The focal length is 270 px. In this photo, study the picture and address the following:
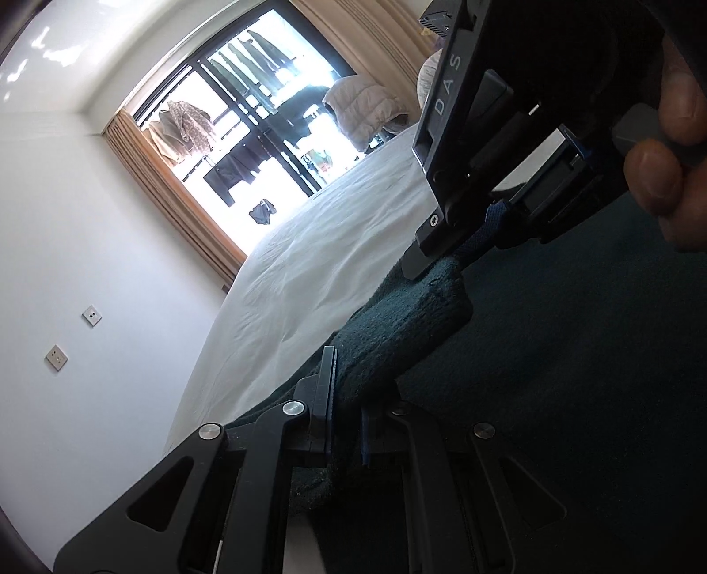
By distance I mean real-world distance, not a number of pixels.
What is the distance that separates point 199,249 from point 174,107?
1853 mm

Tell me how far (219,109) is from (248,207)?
148.6 cm

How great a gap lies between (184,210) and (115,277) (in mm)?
1096

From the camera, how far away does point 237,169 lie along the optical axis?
3366 mm

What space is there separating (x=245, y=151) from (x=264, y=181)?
0.52 metres

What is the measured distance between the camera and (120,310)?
115.7 cm

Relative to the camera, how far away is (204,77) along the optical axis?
1.85 metres

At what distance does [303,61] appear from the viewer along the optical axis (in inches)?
87.46

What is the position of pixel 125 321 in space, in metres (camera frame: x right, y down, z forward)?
(-1.226, 0.194, 1.154)

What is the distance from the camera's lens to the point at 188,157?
8.552 ft

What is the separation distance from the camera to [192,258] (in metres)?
2.20

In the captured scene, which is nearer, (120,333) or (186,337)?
(120,333)

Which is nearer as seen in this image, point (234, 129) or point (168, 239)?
point (168, 239)

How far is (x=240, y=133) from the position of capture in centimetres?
302.8

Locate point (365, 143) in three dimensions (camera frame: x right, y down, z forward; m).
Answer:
(0.159, -1.185, 2.058)

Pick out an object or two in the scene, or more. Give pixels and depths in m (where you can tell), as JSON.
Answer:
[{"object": "window", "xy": [248, 124]}, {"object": "white bed sheet", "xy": [332, 247]}, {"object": "puffy pale garment", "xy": [363, 106], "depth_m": 1.899}, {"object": "dark green knit sweater", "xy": [553, 353]}]

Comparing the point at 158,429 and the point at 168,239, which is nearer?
the point at 158,429

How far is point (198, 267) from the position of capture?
2.21 meters
